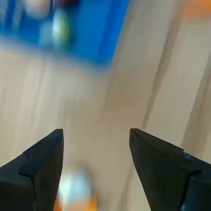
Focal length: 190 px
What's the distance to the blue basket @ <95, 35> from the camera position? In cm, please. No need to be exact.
20
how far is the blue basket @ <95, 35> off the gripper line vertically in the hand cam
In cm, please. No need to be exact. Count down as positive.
-6
